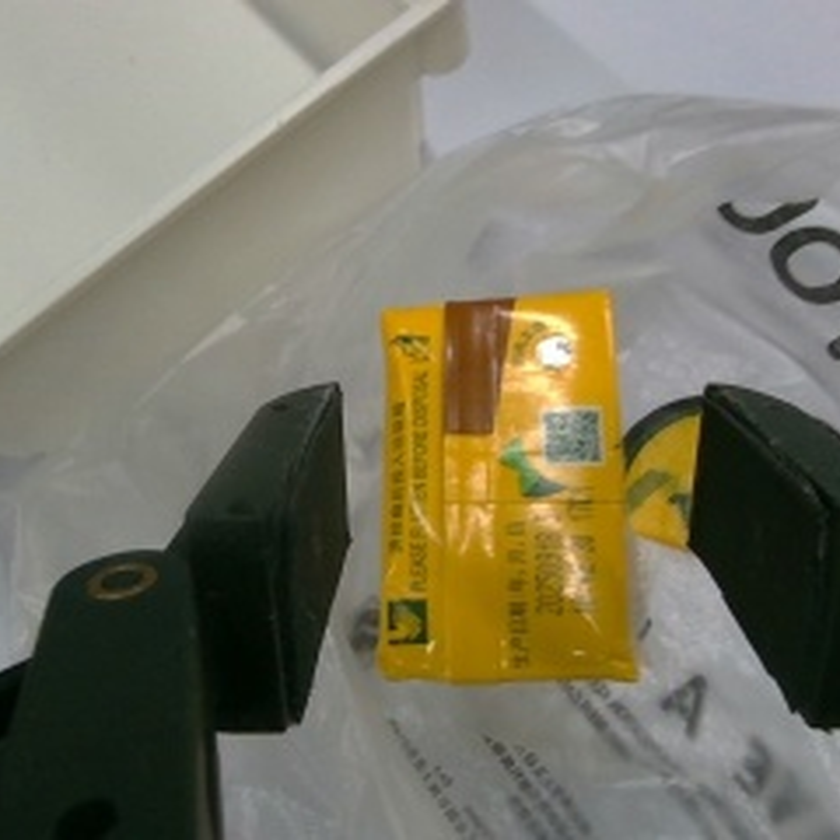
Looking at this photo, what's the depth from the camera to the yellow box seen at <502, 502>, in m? 0.120m
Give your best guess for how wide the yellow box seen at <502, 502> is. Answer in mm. 38mm
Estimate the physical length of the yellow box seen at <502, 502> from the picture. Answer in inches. 2.4in
